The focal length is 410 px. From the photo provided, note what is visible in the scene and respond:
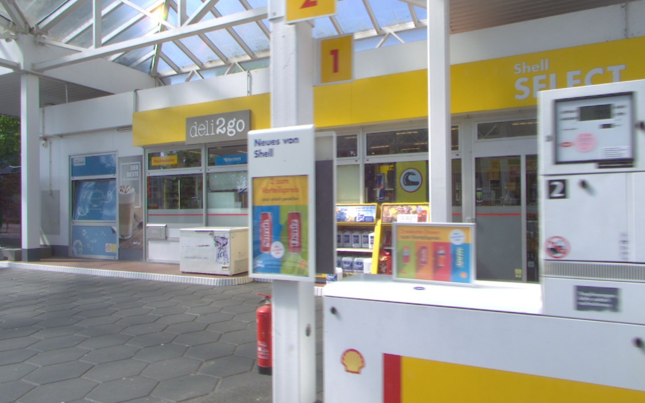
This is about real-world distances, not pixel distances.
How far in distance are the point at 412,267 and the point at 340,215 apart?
4.17 m

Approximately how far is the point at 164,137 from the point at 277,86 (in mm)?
8232

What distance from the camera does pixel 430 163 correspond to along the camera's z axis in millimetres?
6214

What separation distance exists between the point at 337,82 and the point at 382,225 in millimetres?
4530

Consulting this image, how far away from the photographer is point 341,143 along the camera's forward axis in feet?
8.46

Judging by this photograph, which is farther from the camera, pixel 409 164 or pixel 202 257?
pixel 202 257

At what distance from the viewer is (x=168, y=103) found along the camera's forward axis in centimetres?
1017

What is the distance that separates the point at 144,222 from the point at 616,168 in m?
10.8

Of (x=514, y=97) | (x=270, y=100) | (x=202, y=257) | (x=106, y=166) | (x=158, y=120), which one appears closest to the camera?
(x=270, y=100)

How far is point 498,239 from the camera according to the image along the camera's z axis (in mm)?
6753

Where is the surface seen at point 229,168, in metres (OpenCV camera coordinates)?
(-2.10, -0.72, 9.48)

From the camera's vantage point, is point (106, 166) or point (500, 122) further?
point (106, 166)

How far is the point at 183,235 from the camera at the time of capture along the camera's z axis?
888cm

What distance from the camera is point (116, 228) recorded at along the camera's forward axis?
37.1ft

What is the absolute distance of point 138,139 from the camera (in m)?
10.4

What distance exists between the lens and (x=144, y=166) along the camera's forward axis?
10742mm

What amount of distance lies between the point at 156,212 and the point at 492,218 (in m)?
8.03

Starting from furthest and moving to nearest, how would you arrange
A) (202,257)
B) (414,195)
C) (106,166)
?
(106,166), (202,257), (414,195)

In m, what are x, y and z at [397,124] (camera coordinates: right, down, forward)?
(1.40, -1.38, 7.55)

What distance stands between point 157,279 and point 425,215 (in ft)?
18.5

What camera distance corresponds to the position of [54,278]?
922 centimetres

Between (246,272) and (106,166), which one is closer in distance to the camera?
(246,272)

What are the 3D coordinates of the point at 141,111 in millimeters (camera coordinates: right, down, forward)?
(-4410, -2111, 10357)
